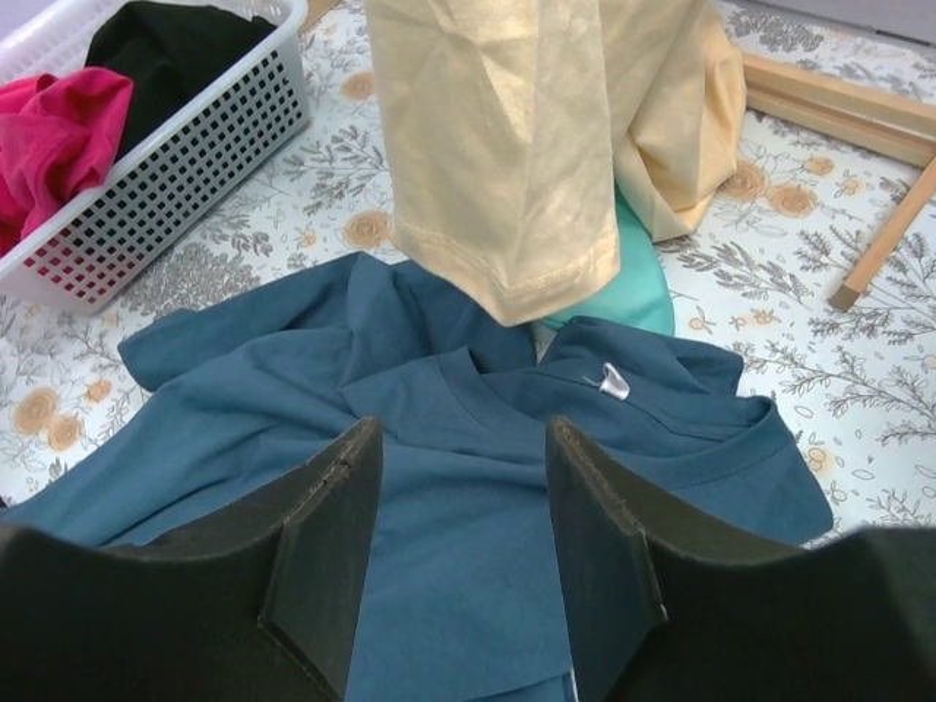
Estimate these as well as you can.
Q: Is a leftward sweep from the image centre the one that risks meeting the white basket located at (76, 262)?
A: yes
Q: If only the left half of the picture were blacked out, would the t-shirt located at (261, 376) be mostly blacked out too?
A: yes
